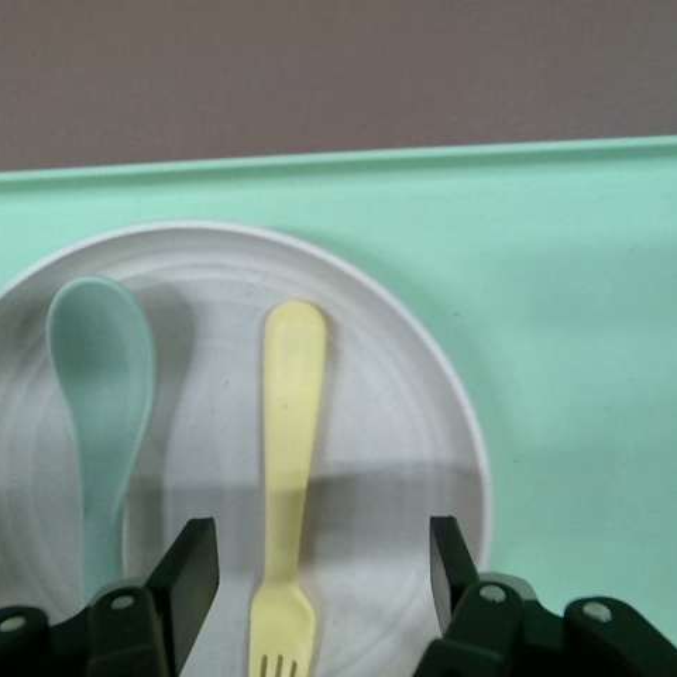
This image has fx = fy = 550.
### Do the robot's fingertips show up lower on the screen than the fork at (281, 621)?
no

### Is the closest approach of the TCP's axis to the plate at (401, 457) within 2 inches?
yes

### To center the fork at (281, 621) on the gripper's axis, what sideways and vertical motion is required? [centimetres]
left by 1.8, then down by 5.0

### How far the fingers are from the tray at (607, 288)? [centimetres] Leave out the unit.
13.4

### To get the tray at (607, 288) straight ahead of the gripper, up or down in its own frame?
up

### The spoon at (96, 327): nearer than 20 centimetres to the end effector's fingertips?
yes

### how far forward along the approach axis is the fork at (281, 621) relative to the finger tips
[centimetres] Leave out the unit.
3.4

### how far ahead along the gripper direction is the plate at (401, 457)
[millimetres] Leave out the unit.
43

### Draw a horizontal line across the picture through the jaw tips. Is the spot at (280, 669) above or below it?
below

